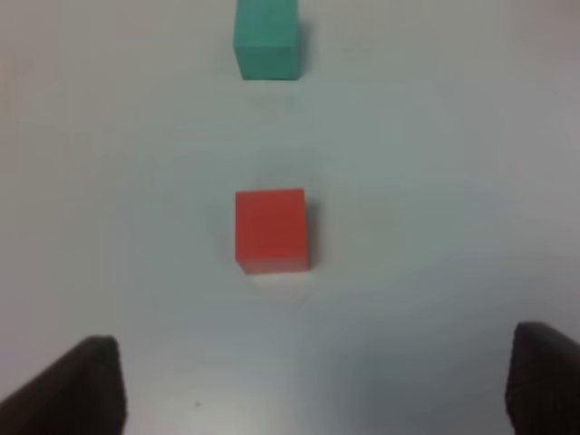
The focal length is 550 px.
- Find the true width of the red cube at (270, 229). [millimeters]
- About 40mm.
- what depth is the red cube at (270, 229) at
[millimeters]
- About 301mm.
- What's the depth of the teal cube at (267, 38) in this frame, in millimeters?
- About 359mm.
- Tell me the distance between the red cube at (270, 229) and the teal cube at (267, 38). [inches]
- About 5.3in.
